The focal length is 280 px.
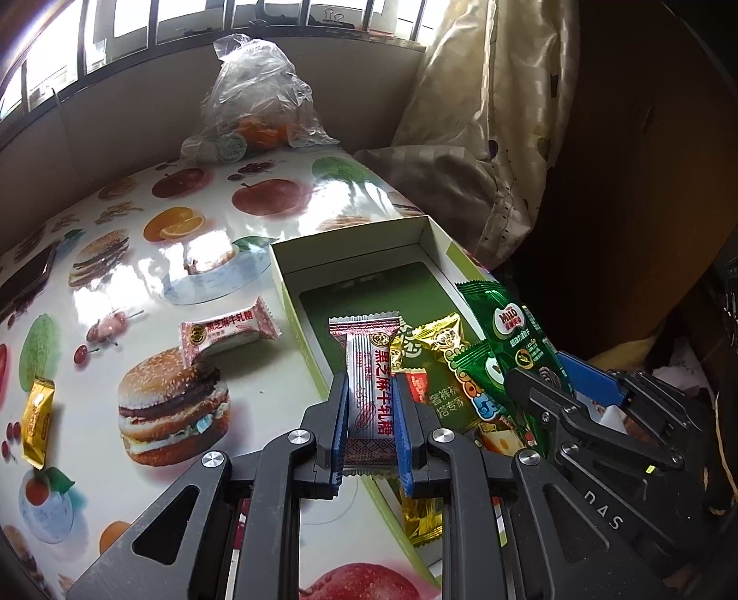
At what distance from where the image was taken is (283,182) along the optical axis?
0.322m

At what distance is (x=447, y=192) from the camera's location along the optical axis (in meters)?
0.527

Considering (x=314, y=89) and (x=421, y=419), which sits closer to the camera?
(x=421, y=419)

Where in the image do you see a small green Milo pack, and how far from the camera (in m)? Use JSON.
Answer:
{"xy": [485, 374], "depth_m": 0.163}

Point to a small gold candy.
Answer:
(39,415)

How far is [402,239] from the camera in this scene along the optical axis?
0.846 feet

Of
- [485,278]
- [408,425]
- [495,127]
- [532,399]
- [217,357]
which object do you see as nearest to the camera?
[408,425]

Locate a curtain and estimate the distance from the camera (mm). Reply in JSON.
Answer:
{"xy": [485, 115], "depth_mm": 425}

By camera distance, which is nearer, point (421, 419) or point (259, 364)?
point (421, 419)

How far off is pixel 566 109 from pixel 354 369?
64.2cm

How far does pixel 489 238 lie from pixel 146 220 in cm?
58.8

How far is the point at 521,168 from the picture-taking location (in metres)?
0.463

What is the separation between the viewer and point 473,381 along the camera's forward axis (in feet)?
0.554

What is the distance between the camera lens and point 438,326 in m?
0.204

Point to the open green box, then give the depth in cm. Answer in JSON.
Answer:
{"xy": [360, 249], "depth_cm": 24.0}

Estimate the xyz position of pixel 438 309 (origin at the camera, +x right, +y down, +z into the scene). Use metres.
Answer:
(0.059, 0.000, 0.228)

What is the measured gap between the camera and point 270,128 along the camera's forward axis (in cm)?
34.0

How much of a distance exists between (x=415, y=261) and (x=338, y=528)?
224 mm

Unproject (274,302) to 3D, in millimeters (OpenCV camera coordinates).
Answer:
(-72, -6, 212)

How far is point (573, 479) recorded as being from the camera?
6.2 centimetres

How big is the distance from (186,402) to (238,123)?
1.202 ft
